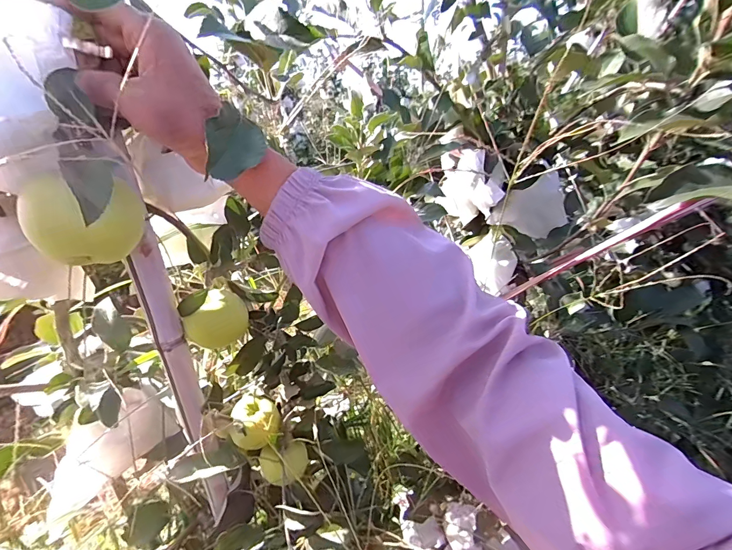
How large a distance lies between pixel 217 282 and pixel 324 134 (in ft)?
0.806

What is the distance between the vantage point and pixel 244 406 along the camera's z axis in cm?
45.8

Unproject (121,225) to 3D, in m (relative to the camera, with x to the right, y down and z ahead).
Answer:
(-0.187, -0.038, 0.287)

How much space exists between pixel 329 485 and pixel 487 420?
0.316 metres

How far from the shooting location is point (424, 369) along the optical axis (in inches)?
10.23

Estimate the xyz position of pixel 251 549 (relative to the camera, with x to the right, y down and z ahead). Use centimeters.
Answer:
(-11.6, 27.7, 38.0)

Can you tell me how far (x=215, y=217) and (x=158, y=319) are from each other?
0.131 m

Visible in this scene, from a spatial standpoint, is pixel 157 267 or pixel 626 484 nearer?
pixel 626 484

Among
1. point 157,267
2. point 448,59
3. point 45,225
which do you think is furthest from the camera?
point 448,59

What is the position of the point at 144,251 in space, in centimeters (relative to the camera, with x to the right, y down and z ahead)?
(-19.9, -2.1, 33.7)

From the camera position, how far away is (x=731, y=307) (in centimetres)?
157.9

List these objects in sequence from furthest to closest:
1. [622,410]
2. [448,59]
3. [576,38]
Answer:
1. [576,38]
2. [622,410]
3. [448,59]

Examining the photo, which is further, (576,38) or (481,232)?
(576,38)

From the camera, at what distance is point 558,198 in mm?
633

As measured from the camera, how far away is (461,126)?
28.61 inches

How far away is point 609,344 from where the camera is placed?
113.7cm

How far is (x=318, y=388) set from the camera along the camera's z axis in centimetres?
47.5

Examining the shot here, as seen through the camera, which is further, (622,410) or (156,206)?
(622,410)

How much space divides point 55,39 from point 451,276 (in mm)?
295

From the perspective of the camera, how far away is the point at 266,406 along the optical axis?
463mm

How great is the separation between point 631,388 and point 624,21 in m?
0.871

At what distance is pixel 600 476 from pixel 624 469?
1.2 cm

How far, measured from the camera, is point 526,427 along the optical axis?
0.731 feet
